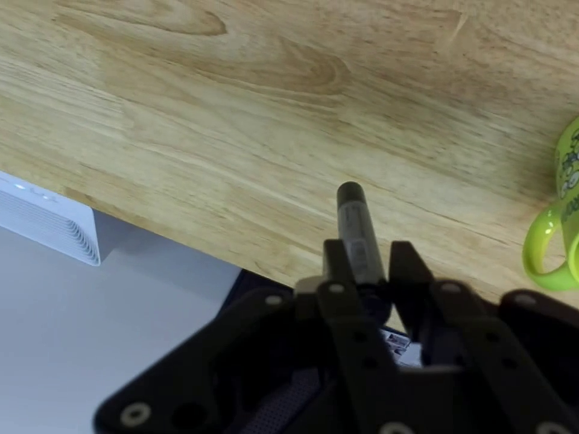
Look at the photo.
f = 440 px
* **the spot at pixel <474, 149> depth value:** 12.5 in
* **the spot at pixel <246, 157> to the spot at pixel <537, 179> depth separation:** 2.9 in
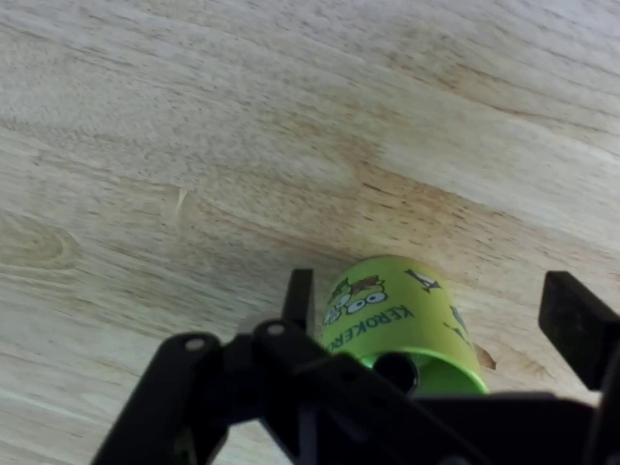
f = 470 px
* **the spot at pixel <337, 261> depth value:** 11.4 in
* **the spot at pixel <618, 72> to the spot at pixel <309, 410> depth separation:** 5.4 in
